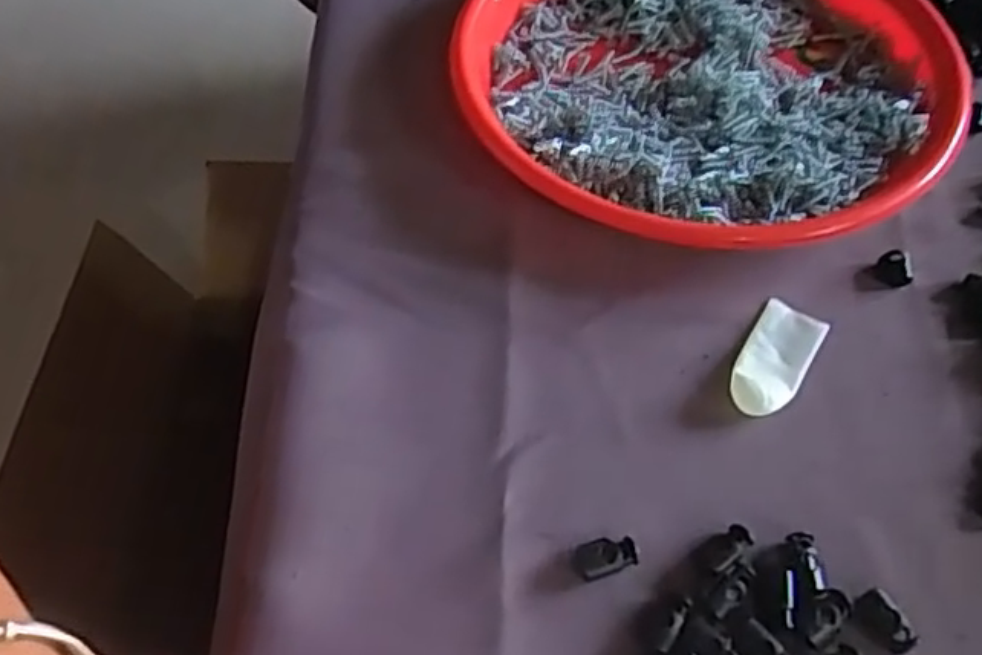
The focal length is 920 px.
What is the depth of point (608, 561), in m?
0.314
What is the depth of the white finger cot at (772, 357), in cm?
36.3
